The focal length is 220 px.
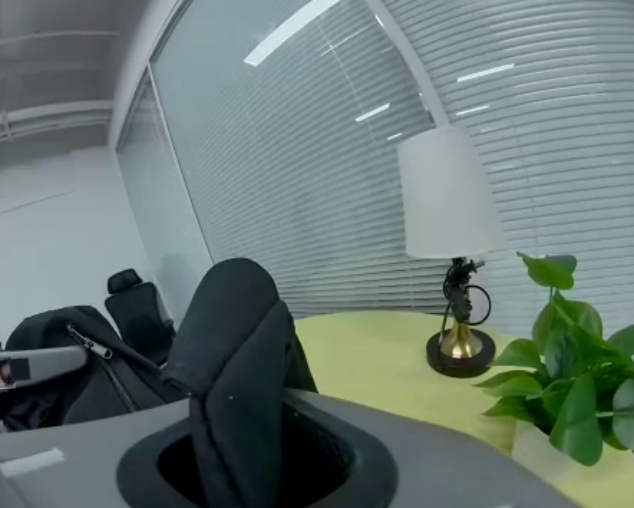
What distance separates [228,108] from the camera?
2.500ft

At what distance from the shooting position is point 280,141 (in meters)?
0.709

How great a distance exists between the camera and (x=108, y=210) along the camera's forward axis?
1473 millimetres

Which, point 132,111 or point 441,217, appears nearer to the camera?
point 441,217

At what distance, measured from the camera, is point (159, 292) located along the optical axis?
1.712 m

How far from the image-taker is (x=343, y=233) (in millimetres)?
698

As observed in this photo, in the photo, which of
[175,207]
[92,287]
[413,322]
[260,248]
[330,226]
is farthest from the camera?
[92,287]

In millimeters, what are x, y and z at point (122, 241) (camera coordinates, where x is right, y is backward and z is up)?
(-1827, -1547, 163)

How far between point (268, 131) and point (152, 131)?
103.0 centimetres

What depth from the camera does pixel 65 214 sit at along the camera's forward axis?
1162 mm

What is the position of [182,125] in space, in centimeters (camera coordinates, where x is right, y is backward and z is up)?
(-66.5, -92.1, 70.6)

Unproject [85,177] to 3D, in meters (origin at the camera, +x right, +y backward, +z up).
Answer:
(-2.203, -1.332, 0.855)

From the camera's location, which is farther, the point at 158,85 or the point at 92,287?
the point at 92,287

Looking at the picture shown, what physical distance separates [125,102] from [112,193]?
890 millimetres

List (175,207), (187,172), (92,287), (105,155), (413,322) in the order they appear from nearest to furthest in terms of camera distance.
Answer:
(413,322) → (187,172) → (175,207) → (92,287) → (105,155)

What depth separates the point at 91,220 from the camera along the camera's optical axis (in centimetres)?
134.5

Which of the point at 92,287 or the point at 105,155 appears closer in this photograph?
the point at 92,287

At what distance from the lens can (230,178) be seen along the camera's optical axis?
86.6 cm

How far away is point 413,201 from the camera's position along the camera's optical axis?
1.083 ft

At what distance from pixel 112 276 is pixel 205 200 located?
146.9 cm

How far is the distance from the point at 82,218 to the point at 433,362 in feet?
8.554

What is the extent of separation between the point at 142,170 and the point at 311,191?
1474 mm

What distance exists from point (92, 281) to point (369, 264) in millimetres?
2276
